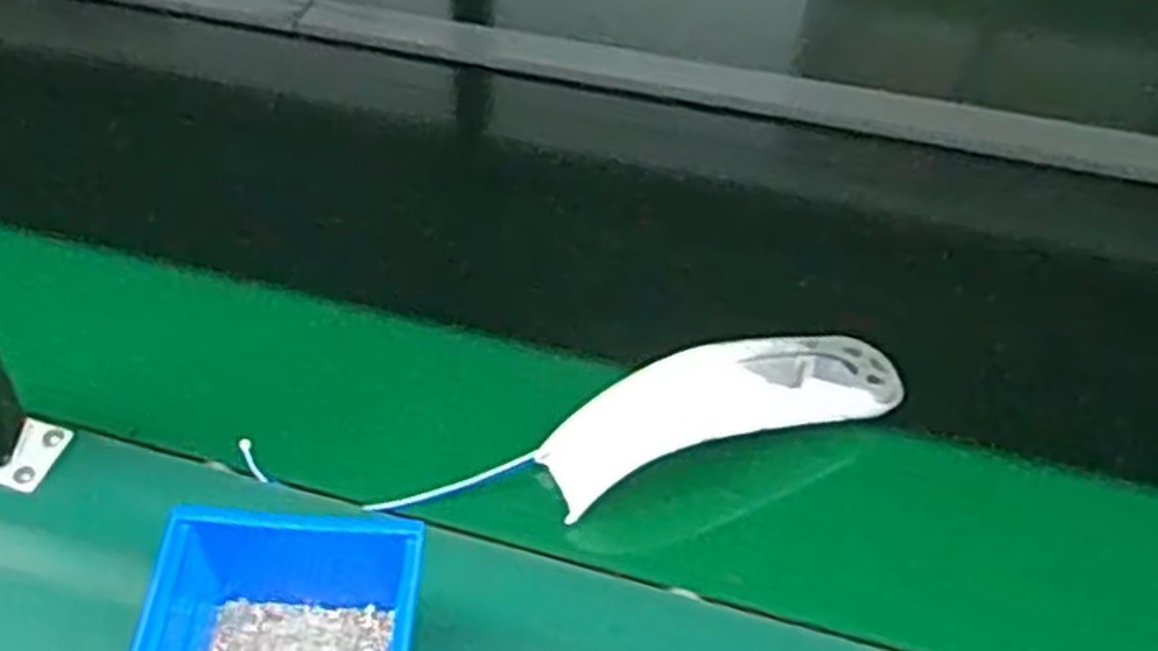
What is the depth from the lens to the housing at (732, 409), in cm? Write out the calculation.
Edge pixels: (537, 465), (878, 349)
True span across the line of sight ≈ 18.7 cm
Span in pixels = √((878 − 537)² + (465 − 349)²) = 360 px
Focal length ≈ 1070 px
Distance from the camera = focal length × true span ÷ span in pixels = 1070 × 18.7 ÷ 360 = 55.6 cm
